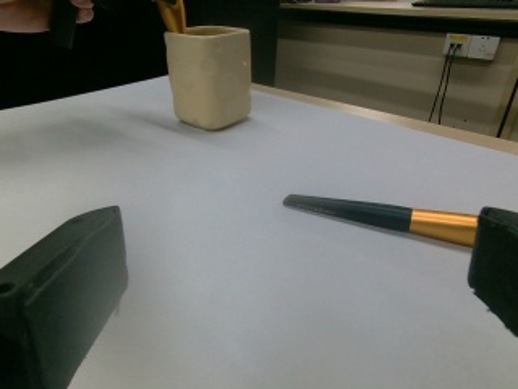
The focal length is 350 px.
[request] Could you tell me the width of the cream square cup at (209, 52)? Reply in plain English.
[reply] I'd say 3.7 inches.
